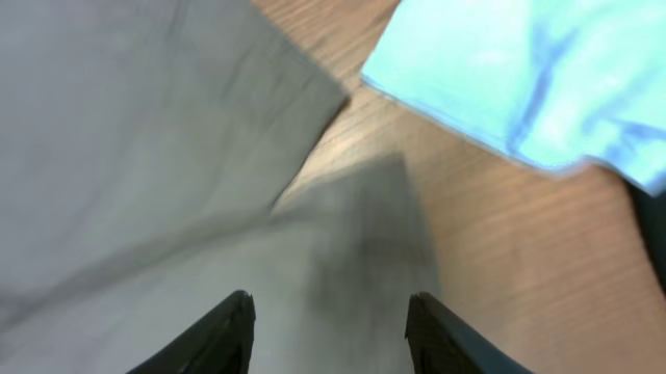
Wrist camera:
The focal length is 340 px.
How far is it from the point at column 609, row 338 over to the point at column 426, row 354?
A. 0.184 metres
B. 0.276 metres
A.
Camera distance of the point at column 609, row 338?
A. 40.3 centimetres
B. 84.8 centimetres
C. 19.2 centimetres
C.
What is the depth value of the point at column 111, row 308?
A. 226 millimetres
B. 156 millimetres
A.
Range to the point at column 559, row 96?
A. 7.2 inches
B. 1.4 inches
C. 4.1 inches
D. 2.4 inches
A.
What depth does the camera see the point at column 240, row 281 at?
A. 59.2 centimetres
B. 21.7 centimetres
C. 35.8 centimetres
B.
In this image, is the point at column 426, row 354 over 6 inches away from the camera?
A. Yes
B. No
B.
